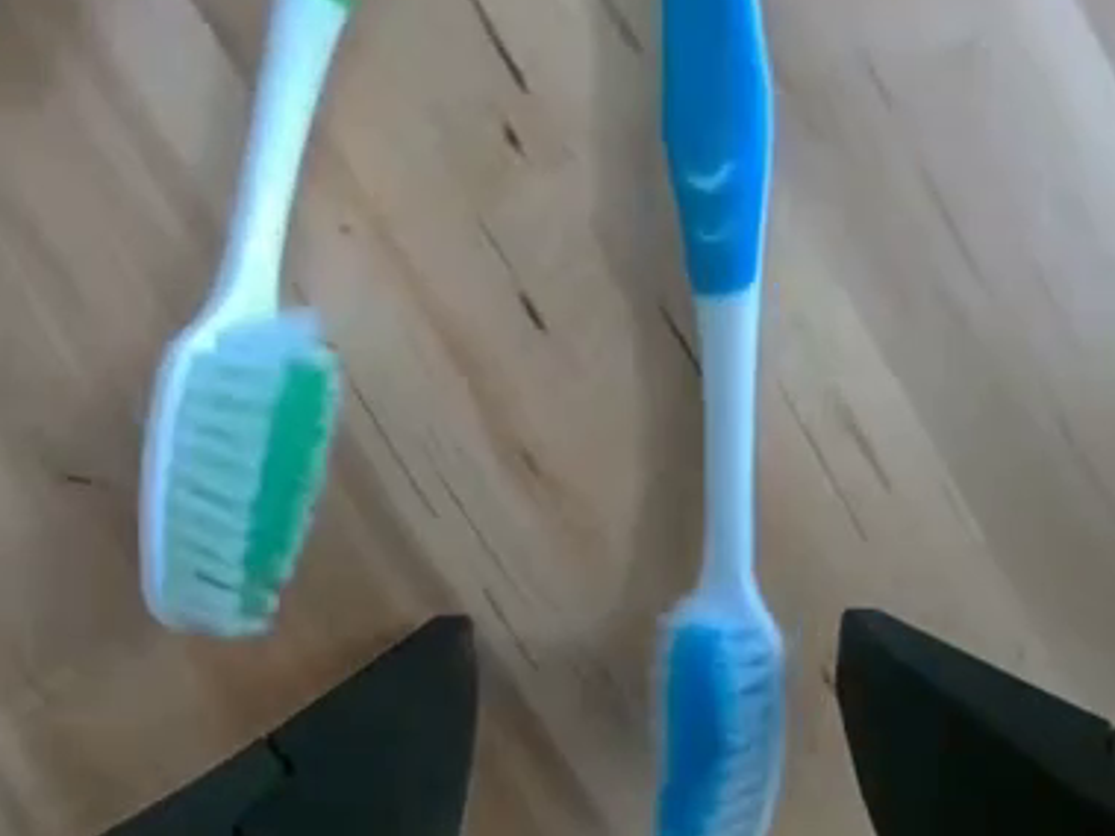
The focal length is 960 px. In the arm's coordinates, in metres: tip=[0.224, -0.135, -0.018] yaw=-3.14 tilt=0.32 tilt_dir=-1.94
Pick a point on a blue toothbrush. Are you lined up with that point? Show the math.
Blue toothbrush: at (716, 395)
Where the gripper would land: (673, 644)
Gap right in the picture ≈ 0.003 m
Gap up in the picture ≈ 0.029 m
Picture right, in the arm's axes = (cos(yaw), sin(yaw)) = (cos(-3.14), sin(-3.14)) = (-1.000, -0.002)
Picture up, in the arm's axes = (-sin(yaw), cos(yaw)) = (0.002, -1.000)
Move = gap right × picture right + gap up × picture up = 0.003 × (-1.000, -0.002) + 0.029 × (0.002, -1.000) = (-0.003, -0.029) m
Goal = tip + move = (0.224, -0.135) + (-0.003, -0.029) = (0.221, -0.164) m
Length of the move = √((-0.003)² + (-0.029)²) = 0.029 m
Lined up (within 0.02 m)? 0.029 ≥ 0.02, so no
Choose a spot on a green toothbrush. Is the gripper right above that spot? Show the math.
Green toothbrush: at (248, 395)
Where the gripper would land: (673, 644)
Gap right in the picture ≈ -0.045 m
Gap up in the picture ≈ 0.028 m
Picture right, in the arm's axes = (cos(yaw), sin(yaw)) = (cos(-3.14), sin(-3.14)) = (-1.000, -0.002)
Picture up, in the arm's axes = (-sin(yaw), cos(yaw)) = (0.002, -1.000)
Move = gap right × picture right + gap up × picture up = -0.045 × (-1.000, -0.002) + 0.028 × (0.002, -1.000) = (0.045, -0.028) m
Goal = tip + move = (0.224, -0.135) + (0.045, -0.028) = (0.269, -0.163) m
Length of the move = √(0.045² + (-0.028)²) = 0.053 m
Lined up (within 0.02 m)? 0.053 ≥ 0.02, so no
